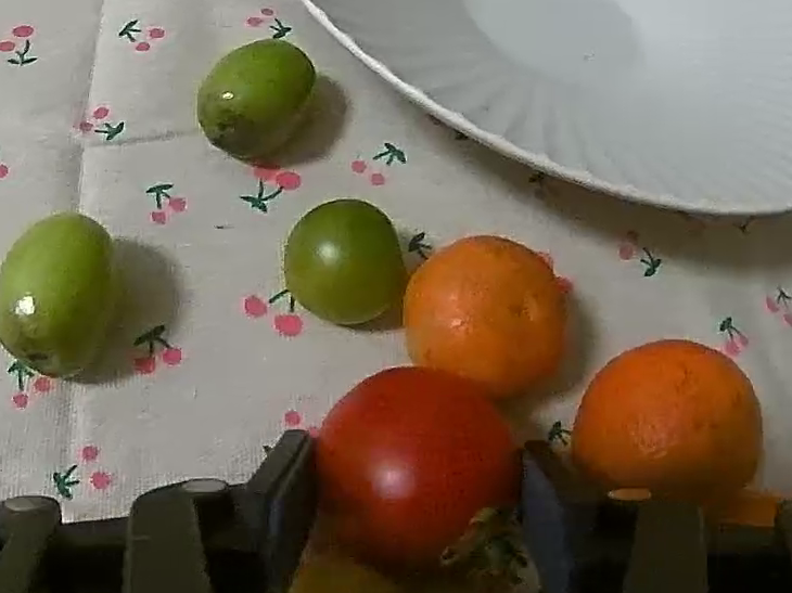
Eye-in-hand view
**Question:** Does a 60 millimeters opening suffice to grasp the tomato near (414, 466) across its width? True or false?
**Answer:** true

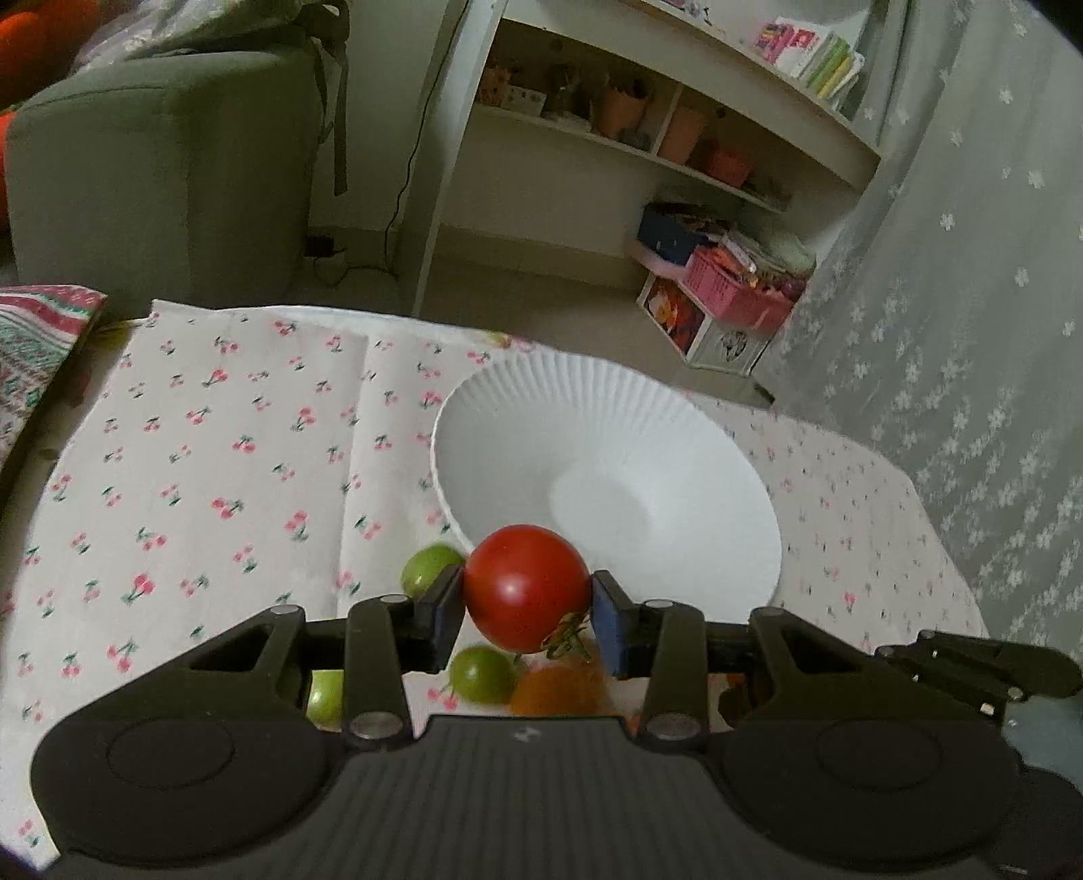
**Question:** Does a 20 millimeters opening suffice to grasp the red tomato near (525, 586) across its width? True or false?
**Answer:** false

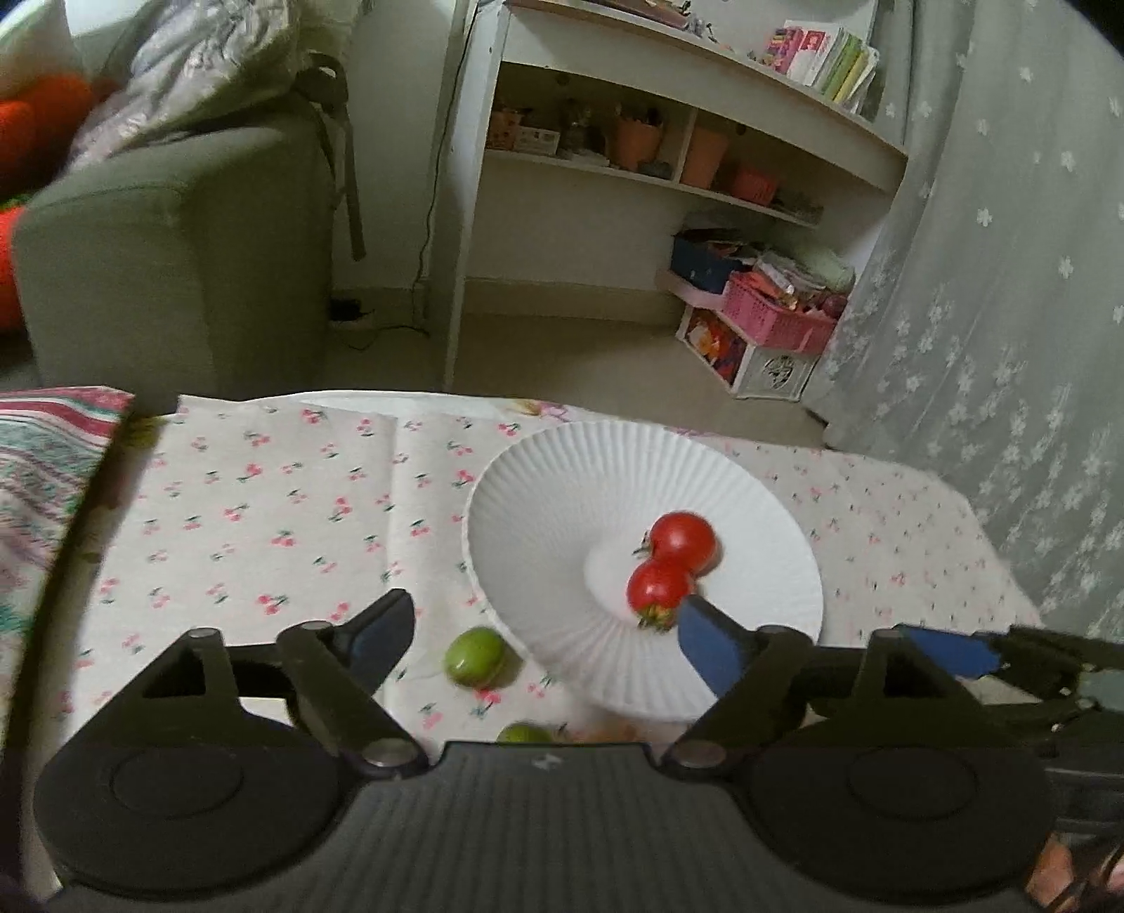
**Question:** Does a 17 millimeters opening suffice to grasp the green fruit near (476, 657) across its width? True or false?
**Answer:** false

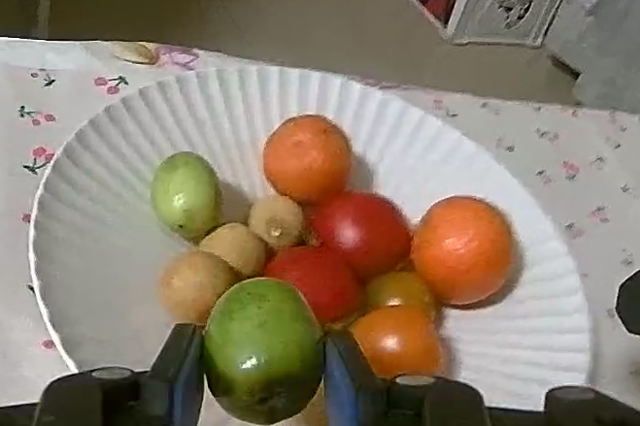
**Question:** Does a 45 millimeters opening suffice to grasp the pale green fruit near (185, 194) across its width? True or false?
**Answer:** true

